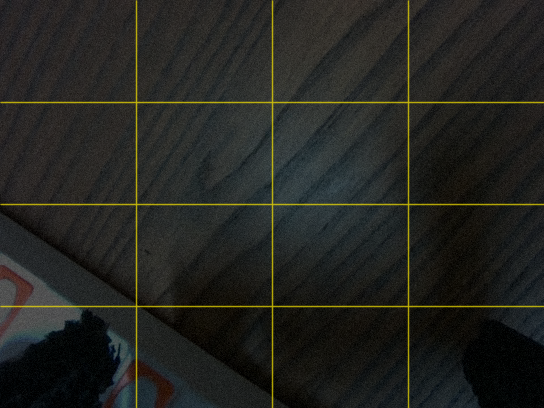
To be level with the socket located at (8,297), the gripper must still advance 1.7 cm.
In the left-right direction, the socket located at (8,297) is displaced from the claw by 8.9 cm to the left.
